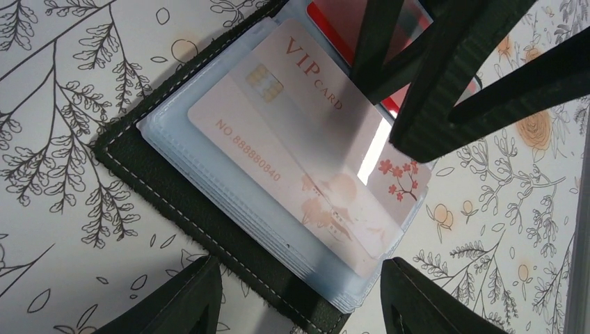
distant one of the spot at pixel <412, 14>, the spot at pixel <333, 57>	The spot at pixel <412, 14>.
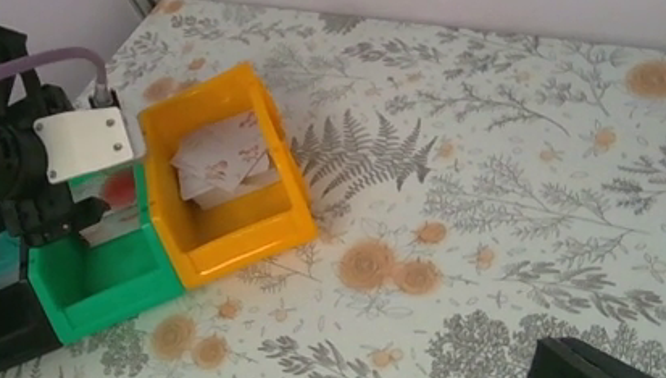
distant one of the spot at pixel <641, 331>, the spot at pixel <524, 110>	The spot at pixel <524, 110>.
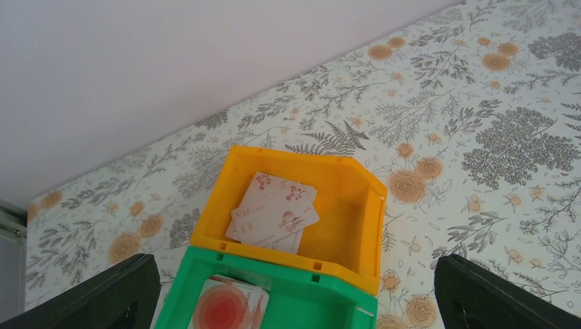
distant one of the spot at pixel <376, 306>, the spot at pixel <174, 25>	The spot at pixel <174, 25>.
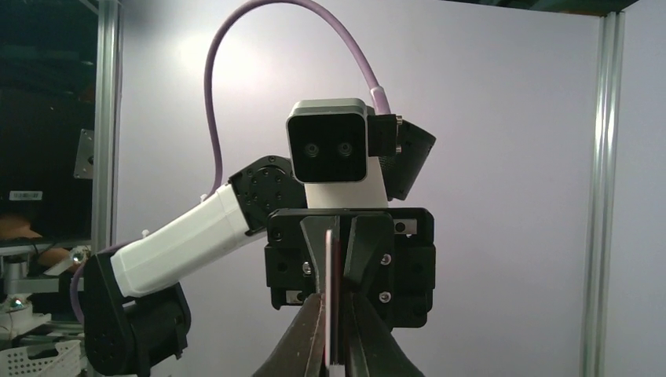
distant one of the spot at pixel <425, 350>, the spot at pixel <160, 265>	The spot at pixel <425, 350>.
